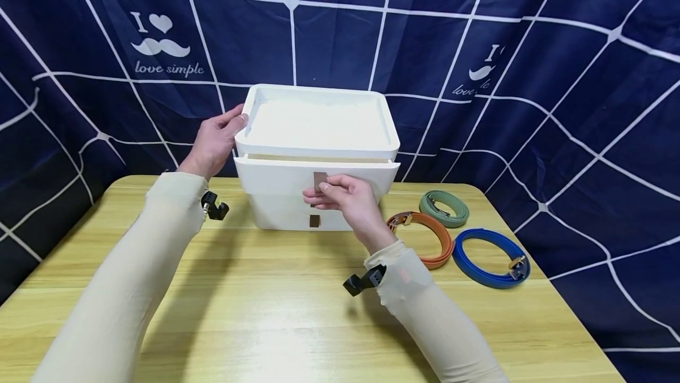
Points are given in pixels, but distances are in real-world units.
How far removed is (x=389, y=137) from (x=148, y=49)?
0.461 metres

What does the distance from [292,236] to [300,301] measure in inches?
6.23

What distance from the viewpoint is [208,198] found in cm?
36.8

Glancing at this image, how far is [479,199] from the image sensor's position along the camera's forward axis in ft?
2.392

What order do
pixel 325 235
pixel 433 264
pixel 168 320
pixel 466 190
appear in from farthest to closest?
pixel 466 190
pixel 325 235
pixel 433 264
pixel 168 320

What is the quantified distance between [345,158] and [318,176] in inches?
2.24

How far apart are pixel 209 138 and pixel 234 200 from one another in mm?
262

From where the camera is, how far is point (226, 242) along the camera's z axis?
522mm

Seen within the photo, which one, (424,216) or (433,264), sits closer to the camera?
(433,264)

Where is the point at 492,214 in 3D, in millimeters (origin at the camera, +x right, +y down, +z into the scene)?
(447, 73, 689)

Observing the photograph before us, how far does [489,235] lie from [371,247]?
0.377 meters

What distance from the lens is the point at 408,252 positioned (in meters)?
0.334

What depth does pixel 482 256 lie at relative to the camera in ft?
1.820

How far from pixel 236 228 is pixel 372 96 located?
1.429 feet

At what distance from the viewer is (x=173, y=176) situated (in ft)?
1.094

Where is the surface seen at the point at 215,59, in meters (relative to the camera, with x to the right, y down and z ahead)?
(-0.216, -0.271, 0.458)

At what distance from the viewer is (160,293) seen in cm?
29.0

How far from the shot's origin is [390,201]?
66.7 cm

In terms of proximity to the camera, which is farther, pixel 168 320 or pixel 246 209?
pixel 246 209

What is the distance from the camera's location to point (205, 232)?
1.760 ft

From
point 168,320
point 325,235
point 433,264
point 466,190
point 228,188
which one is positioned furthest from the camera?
point 466,190

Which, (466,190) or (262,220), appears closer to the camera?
(262,220)

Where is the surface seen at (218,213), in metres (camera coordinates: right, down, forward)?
(-0.182, 0.040, 0.396)
